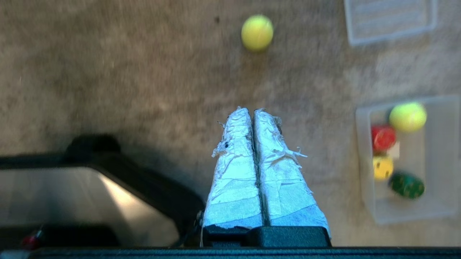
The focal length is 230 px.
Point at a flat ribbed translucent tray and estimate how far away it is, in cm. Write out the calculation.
Location: (390, 19)
Edges: (346, 23), (436, 23)
Apparent size = 436 − 346 = 90 px
Physical size ≈ 19.7 cm
Depth = focal length × physical size ÷ apparent size = 230 × 19.7 ÷ 90 = 50.3 cm
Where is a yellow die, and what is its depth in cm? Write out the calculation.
Location: (383, 168)
Edges: (383, 157), (383, 180)
Apparent size = 180 − 157 = 23 px
Physical size ≈ 5.5 cm
Depth = focal length × physical size ÷ apparent size = 230 × 5.5 ÷ 23 = 55.0 cm
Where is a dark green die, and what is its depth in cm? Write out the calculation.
Location: (407, 185)
Edges: (401, 196), (412, 174)
Apparent size = √((412 − 401)² + (196 − 174)²) = 25 px
Physical size ≈ 6.0 cm
Depth = focal length × physical size ÷ apparent size = 230 × 6.0 ÷ 25 = 55.2 cm
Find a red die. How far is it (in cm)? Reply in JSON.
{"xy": [383, 138], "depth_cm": 52.1}
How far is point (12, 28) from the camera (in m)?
0.550
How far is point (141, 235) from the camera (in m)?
0.373
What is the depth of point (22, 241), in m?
0.376
